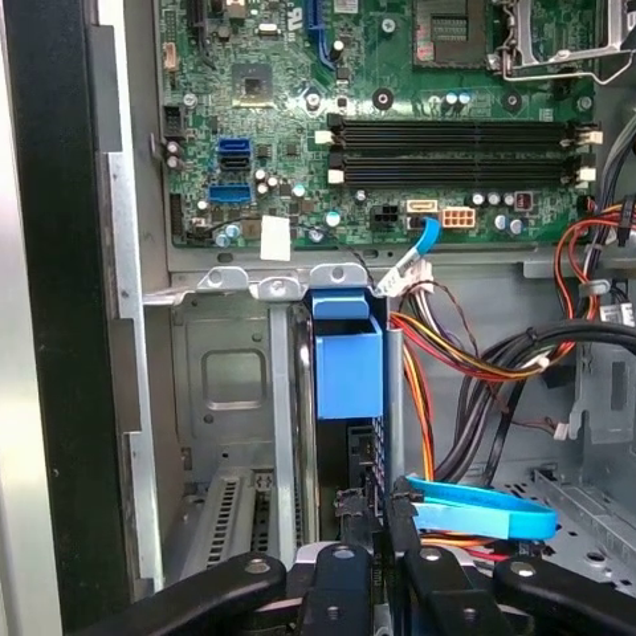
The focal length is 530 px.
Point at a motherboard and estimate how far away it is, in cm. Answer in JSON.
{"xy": [354, 119], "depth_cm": 29.5}
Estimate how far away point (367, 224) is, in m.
0.301
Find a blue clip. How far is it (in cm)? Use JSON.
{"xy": [455, 509], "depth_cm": 16.5}
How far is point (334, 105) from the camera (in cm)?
29.4
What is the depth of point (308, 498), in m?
0.174
